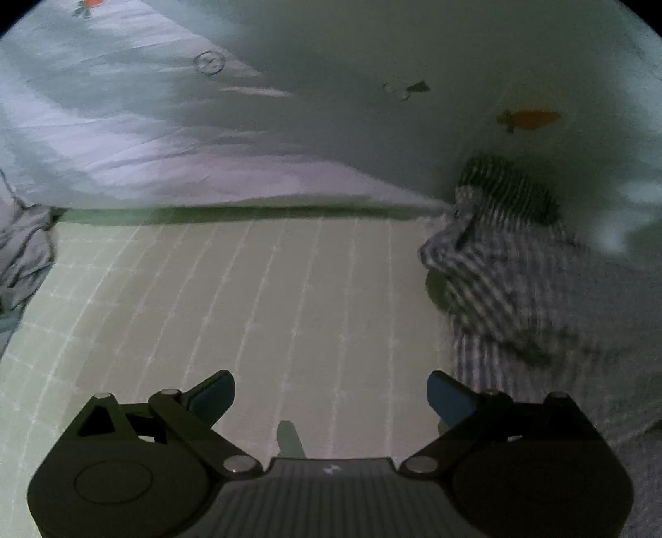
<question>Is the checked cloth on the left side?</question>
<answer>No, it's on the right.</answer>
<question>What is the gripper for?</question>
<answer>It is used to grasp and move objects.</answer>
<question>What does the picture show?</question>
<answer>A dark two-fingered gripper is over a pale checked surface, with a crumpled checked cloth on the right and a light printed fabric at the back.</answer>
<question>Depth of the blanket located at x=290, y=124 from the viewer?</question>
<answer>It's roughly 28.2 centimetres from the lens.</answer>
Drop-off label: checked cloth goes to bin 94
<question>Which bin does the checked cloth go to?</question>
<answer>Bin 94.</answer>
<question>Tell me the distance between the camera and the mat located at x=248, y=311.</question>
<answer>Roughly 25.0 centimetres.</answer>
